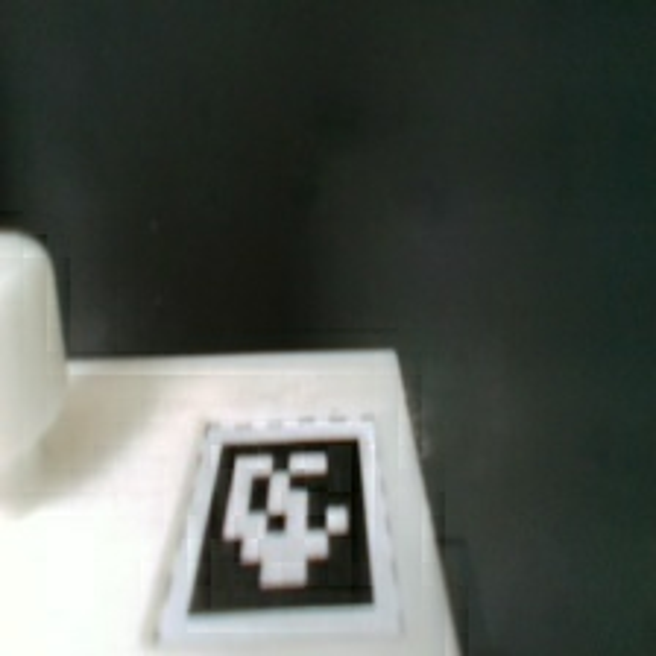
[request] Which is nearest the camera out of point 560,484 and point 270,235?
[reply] point 270,235
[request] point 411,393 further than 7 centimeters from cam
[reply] yep
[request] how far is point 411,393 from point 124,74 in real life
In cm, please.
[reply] about 9 centimeters
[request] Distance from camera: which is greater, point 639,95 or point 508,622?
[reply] point 508,622
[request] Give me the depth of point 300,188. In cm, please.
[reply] about 12 centimeters
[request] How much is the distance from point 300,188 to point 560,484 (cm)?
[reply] about 10 centimeters
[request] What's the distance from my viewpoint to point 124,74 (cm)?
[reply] about 11 centimeters
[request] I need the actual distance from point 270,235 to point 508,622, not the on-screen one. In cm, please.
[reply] about 11 centimeters
